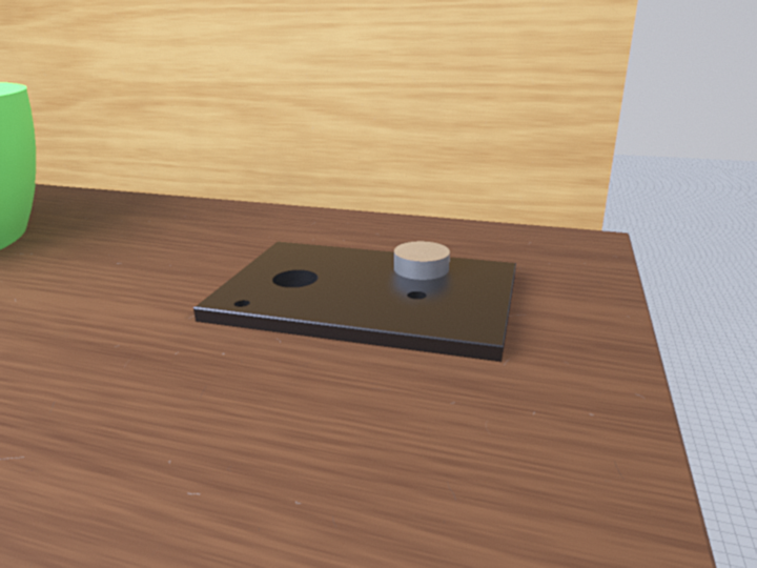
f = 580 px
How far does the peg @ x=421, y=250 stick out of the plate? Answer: 11 millimeters.
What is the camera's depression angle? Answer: 24°.
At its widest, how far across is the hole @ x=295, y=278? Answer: 27 millimeters.
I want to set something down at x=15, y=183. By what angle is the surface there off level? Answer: 76°.
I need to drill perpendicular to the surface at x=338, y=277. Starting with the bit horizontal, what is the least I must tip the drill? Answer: 90°.
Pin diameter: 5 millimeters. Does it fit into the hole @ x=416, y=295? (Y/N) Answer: Y.
